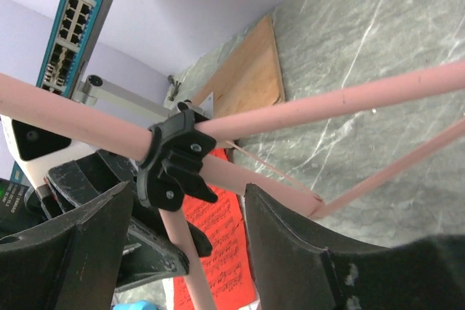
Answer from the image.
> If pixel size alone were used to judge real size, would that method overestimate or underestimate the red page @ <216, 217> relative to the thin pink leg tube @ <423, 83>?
underestimate
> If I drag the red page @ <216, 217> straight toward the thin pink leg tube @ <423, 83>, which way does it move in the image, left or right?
right
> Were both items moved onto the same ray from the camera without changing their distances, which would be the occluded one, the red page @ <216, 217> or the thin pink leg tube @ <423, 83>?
the red page
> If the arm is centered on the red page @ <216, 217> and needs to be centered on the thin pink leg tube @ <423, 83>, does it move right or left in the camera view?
right
